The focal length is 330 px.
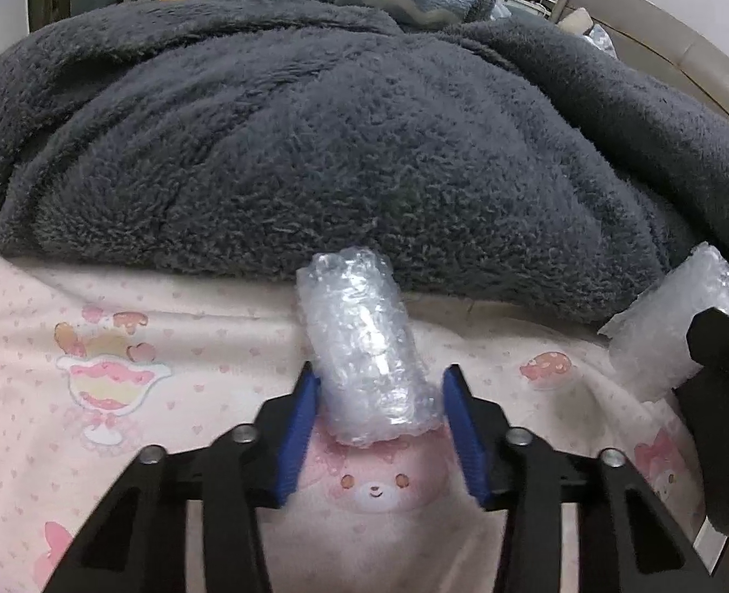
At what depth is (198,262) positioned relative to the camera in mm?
119

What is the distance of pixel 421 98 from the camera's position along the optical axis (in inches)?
4.75

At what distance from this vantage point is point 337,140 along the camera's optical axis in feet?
0.357

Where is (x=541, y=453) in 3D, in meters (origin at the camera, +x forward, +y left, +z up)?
(0.067, -0.042, -0.039)

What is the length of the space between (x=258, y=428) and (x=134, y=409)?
63 millimetres

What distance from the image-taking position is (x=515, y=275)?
0.410ft

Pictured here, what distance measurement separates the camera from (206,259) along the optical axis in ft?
0.394

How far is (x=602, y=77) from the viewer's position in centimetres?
13.6

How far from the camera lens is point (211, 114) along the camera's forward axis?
0.347ft

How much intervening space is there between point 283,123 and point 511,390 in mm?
146

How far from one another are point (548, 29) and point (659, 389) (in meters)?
0.248

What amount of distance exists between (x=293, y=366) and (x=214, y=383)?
0.104ft

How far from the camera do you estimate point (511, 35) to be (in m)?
0.175

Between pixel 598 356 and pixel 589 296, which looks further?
pixel 598 356

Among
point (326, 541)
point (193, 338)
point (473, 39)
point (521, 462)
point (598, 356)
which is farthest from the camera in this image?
point (473, 39)

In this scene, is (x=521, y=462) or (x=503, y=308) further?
(x=503, y=308)

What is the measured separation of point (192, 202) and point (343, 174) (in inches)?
2.25

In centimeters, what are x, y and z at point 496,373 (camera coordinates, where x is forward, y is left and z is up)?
(14.1, -6.0, -3.5)

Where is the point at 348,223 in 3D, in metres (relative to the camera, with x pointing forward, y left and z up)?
(0.113, 0.006, 0.025)

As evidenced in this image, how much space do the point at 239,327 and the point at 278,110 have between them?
3.34 inches

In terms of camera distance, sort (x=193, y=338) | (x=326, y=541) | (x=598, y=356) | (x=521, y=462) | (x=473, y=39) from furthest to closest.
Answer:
(x=473, y=39)
(x=598, y=356)
(x=193, y=338)
(x=326, y=541)
(x=521, y=462)

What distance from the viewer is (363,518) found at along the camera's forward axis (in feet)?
0.314

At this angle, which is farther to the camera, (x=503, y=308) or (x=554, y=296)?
(x=503, y=308)
